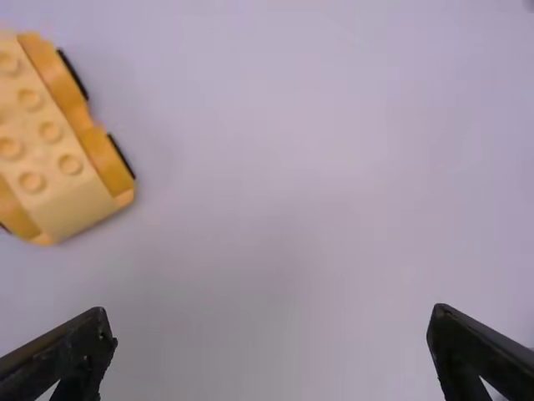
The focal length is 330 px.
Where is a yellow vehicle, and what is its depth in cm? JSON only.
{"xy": [68, 177], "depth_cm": 13.9}
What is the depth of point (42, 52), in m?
0.143
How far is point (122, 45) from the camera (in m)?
0.188
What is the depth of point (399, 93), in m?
0.253
